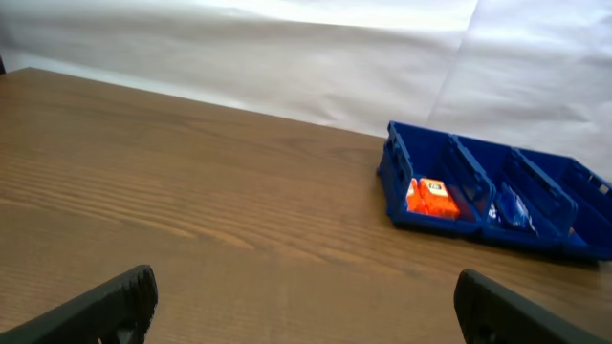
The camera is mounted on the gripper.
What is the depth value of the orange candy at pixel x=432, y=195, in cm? 39.6 centimetres
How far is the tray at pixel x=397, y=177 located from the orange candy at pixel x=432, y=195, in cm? 5.0 centimetres
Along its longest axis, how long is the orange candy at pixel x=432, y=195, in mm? 61 millimetres
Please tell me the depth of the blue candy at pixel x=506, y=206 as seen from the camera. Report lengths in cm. 39.9 centimetres
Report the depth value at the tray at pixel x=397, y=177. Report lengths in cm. 39.9 centimetres
